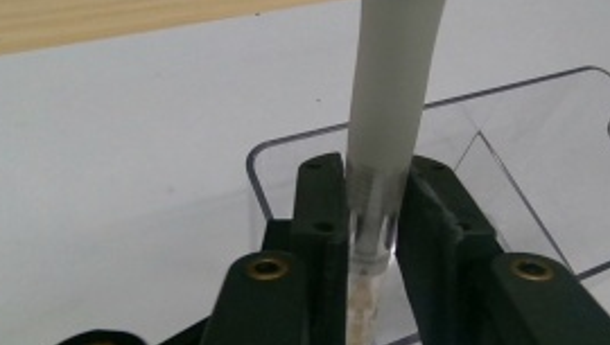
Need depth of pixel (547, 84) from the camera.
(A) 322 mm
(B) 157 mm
(B) 157 mm
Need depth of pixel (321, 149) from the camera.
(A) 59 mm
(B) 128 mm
(B) 128 mm
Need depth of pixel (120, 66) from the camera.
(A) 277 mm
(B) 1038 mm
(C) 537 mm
(A) 277 mm
